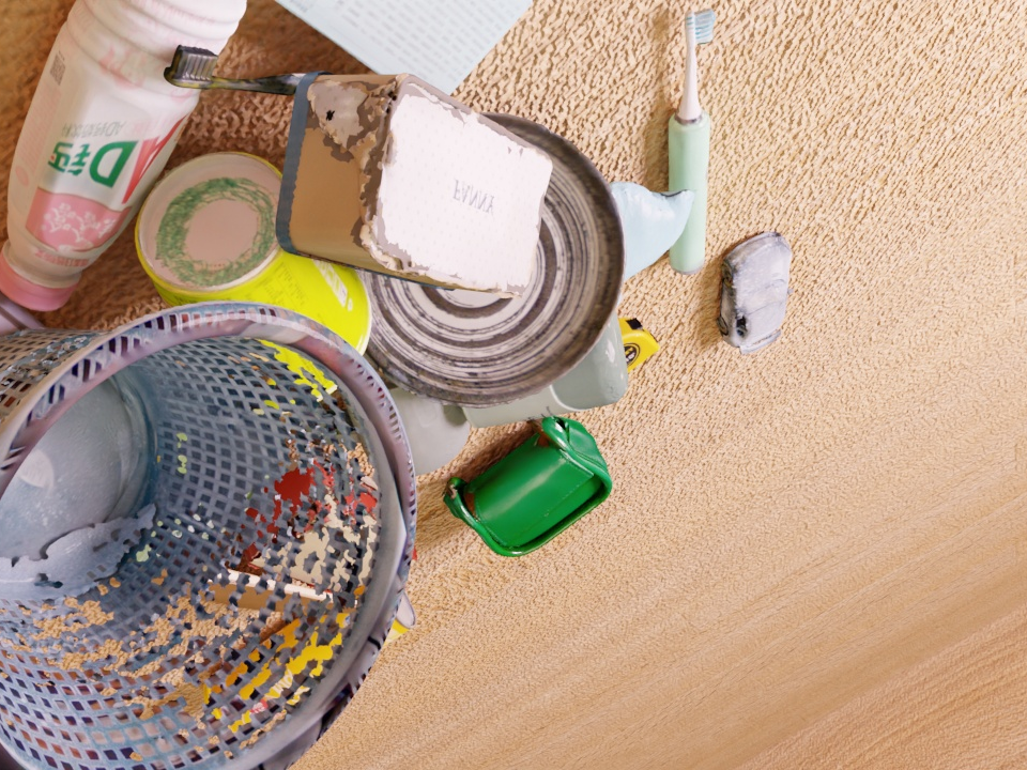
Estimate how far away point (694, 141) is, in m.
0.65
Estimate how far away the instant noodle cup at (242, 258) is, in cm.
51.9
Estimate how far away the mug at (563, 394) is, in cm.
67.8
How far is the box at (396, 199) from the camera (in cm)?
49.9
